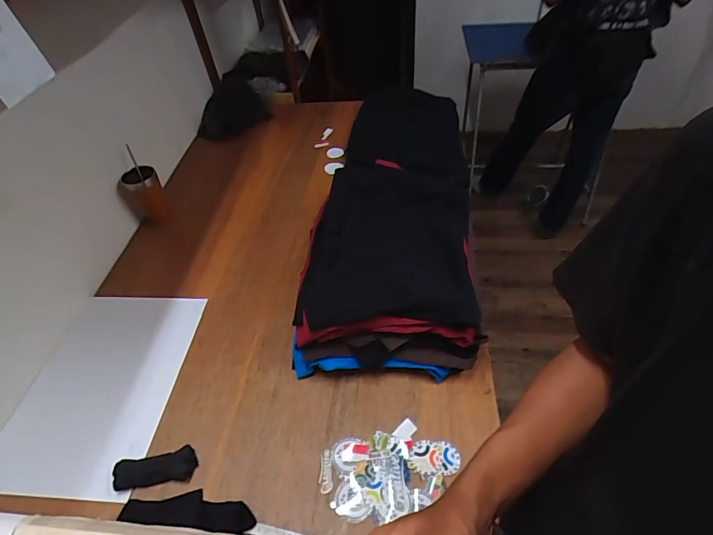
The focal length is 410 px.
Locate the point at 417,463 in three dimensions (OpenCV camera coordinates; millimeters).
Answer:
(101, 324, 683)

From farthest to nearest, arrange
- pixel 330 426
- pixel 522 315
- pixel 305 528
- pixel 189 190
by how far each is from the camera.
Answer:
1. pixel 522 315
2. pixel 189 190
3. pixel 330 426
4. pixel 305 528

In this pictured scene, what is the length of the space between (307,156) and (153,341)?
72.2 centimetres

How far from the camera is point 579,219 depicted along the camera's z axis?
217.2 cm

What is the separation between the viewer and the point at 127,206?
1051mm

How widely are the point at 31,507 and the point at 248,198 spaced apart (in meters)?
0.838

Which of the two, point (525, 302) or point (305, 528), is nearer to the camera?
point (305, 528)

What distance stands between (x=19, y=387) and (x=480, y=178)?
2.155 metres

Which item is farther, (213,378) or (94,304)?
(94,304)

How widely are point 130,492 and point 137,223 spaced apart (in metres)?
0.671

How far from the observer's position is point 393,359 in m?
0.759

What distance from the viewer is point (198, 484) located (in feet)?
2.244

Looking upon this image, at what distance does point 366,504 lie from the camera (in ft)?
2.111

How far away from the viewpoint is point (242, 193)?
4.014 ft

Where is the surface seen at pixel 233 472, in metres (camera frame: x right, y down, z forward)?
(-0.203, 0.339, 0.682)

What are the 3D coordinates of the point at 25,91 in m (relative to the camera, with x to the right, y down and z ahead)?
(-0.373, -0.199, 0.465)

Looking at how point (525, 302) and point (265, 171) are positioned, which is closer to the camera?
point (265, 171)

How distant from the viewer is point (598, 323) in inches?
14.98

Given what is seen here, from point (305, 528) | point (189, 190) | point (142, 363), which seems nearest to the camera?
point (305, 528)

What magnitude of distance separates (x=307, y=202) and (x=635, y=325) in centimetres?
93.0

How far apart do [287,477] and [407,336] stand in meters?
0.307

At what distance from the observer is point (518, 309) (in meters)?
1.824

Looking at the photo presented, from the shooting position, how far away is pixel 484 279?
6.378ft
